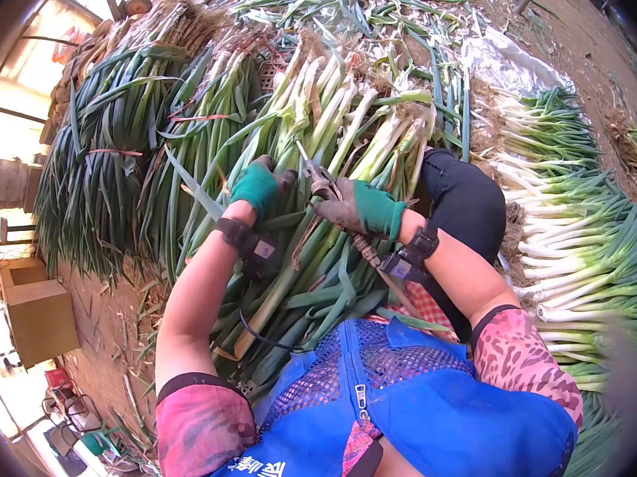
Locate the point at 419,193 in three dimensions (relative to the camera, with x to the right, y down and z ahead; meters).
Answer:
(0.266, -0.119, 0.599)

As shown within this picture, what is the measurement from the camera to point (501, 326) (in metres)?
0.218

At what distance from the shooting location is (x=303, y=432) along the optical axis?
179 mm

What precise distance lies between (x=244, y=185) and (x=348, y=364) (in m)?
0.287

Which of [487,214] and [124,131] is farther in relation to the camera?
[124,131]

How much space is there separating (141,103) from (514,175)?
112.8 cm

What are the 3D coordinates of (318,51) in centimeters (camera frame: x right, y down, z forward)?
(-0.4, -54.6, 55.9)

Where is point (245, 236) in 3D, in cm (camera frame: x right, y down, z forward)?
(-10.1, -0.3, 32.8)

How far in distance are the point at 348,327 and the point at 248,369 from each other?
174 mm

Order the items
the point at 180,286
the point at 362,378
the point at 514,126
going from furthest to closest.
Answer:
1. the point at 514,126
2. the point at 180,286
3. the point at 362,378

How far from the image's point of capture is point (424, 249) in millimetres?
308

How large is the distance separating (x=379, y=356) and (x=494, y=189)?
13.68 inches

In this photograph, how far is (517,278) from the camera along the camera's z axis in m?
0.485

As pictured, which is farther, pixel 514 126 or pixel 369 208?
pixel 514 126

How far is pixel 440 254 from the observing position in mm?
303

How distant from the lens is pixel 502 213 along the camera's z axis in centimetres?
35.3

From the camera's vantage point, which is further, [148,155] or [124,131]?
[148,155]

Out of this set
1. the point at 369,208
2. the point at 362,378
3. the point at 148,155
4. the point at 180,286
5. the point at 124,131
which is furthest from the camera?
the point at 148,155

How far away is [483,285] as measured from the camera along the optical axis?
0.899 ft

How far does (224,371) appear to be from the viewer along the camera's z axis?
1.114ft

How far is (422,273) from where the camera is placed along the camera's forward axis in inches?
13.18

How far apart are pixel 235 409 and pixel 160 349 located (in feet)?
0.404

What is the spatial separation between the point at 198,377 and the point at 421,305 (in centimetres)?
37.7
